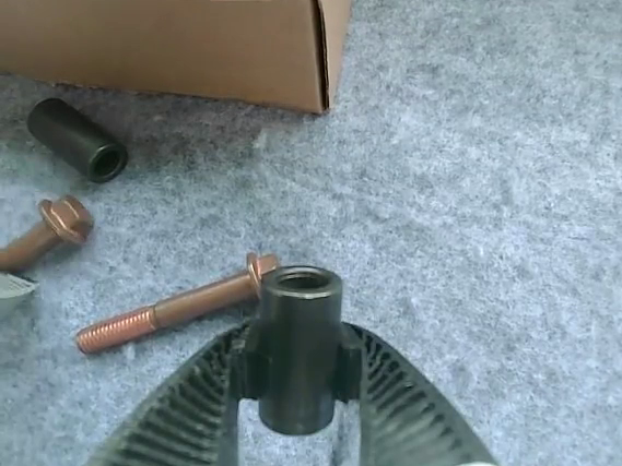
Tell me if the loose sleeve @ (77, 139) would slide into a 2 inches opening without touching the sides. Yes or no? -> Yes.
